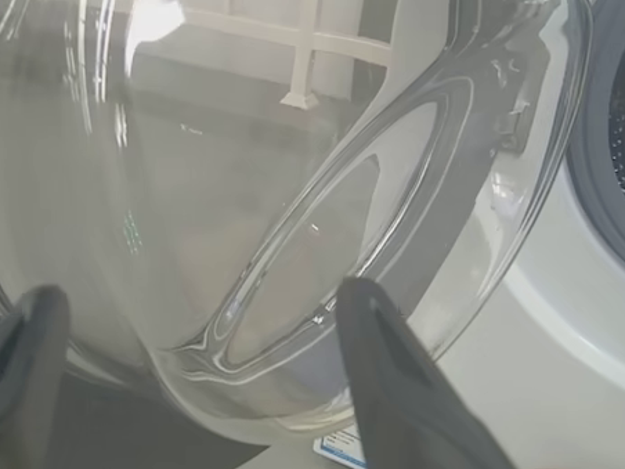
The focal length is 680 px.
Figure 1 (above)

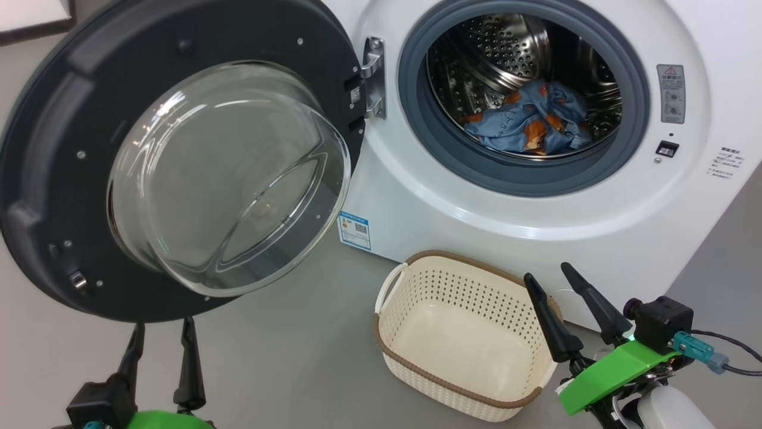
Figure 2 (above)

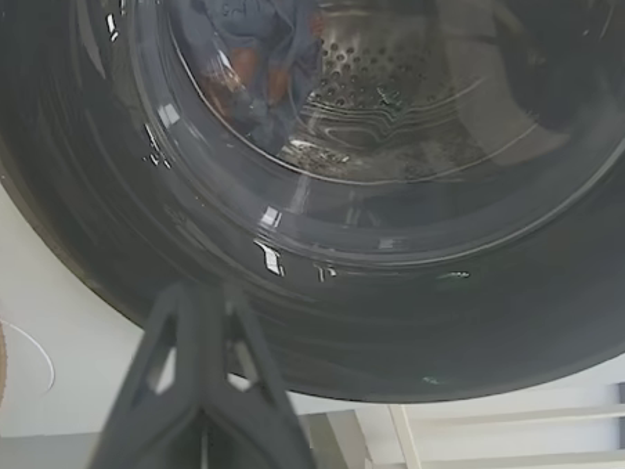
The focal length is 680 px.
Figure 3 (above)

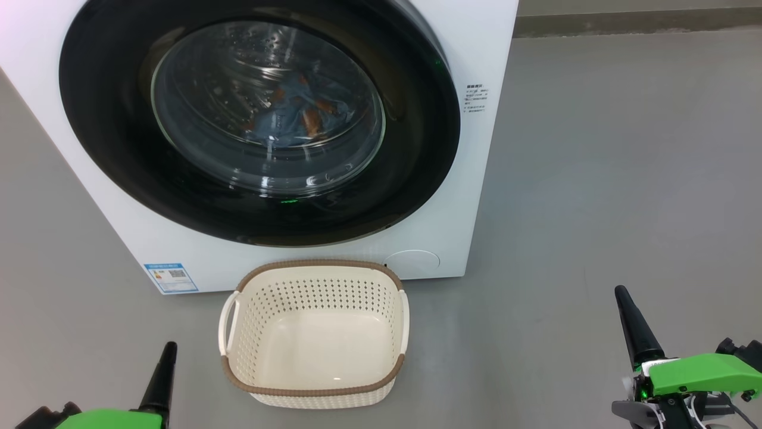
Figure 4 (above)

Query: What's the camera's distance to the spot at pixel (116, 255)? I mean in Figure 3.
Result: 40.1 centimeters.
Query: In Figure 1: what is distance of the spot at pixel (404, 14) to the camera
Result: 28.0 centimeters.
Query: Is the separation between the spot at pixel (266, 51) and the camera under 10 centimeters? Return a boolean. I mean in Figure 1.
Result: False
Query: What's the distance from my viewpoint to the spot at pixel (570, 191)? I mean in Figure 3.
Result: 40.5 centimeters.
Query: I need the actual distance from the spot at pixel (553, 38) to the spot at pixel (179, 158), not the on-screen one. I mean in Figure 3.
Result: 22.3 centimeters.
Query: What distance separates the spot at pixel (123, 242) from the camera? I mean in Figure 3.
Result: 39.8 centimeters.
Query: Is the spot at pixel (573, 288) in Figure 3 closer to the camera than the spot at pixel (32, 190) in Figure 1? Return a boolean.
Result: False
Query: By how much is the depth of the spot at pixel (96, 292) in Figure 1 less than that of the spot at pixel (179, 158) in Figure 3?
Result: 17.1 centimeters.
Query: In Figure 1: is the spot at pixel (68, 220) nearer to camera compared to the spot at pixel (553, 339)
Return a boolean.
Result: True
